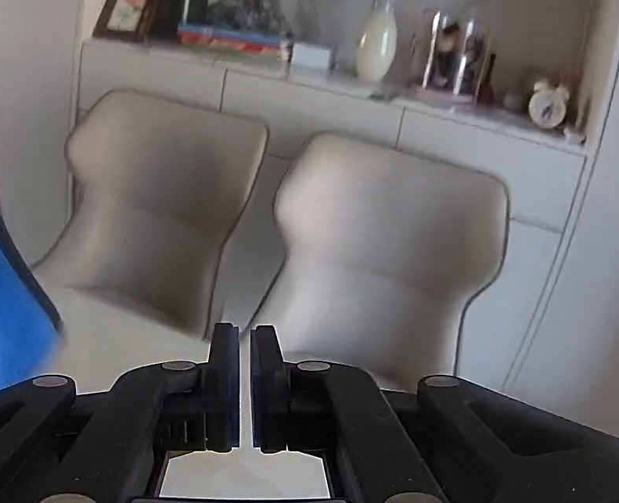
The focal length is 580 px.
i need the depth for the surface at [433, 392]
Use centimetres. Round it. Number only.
9
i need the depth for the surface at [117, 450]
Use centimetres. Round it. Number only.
7
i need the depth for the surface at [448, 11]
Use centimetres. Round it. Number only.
141
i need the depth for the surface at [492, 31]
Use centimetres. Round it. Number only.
140
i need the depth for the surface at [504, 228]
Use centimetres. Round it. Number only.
105
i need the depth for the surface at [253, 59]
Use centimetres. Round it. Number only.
135
